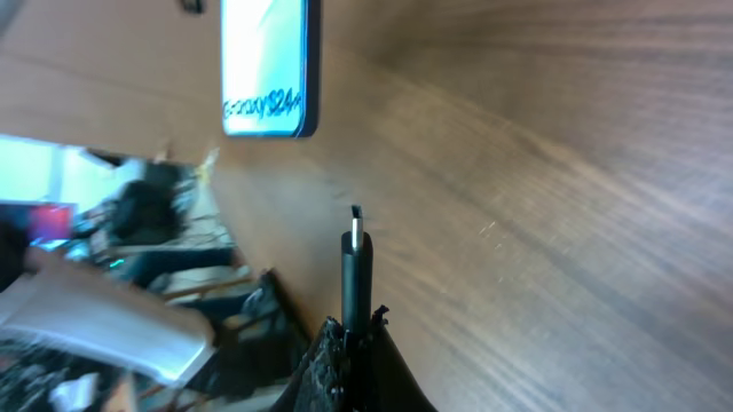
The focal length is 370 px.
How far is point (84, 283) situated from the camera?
1.024ft

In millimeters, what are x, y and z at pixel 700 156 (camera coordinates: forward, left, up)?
(228, -209, 30)

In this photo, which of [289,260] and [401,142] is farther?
[289,260]

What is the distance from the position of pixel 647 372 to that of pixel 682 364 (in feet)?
0.07

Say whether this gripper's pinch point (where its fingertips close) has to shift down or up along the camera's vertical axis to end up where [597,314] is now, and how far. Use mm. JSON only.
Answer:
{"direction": "down", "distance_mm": 44}

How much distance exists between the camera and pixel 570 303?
27.6 cm

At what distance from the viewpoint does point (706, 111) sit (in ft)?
0.74

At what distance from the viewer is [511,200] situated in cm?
31.6

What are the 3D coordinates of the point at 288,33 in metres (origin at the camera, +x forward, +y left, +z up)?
(0.135, 0.027, 0.062)

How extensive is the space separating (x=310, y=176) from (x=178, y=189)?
2716 millimetres

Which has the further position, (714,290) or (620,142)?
(620,142)

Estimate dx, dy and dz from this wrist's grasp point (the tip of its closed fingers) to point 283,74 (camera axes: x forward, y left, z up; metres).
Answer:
(0.044, 0.030, 0.083)

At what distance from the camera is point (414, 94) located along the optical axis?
40.7 cm

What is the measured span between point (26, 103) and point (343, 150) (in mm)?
568

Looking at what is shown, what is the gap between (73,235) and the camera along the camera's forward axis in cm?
189.7

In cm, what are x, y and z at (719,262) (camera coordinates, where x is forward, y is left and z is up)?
(21.8, -21.1, -3.5)

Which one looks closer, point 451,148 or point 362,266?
point 362,266

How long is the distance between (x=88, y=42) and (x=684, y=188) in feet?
2.75

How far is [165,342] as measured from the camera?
0.37 m

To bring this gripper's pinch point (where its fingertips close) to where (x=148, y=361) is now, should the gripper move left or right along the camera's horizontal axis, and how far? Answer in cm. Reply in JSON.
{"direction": "left", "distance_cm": 21.2}

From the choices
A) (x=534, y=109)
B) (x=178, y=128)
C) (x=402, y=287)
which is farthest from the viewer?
(x=178, y=128)

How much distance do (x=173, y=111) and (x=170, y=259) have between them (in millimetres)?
1240

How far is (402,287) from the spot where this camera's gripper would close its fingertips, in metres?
0.31

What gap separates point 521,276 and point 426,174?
0.14 m

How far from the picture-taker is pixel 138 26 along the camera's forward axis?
0.67 metres

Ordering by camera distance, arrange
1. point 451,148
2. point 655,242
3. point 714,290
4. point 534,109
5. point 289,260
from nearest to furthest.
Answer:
point 714,290, point 655,242, point 534,109, point 451,148, point 289,260

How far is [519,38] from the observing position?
0.32 m
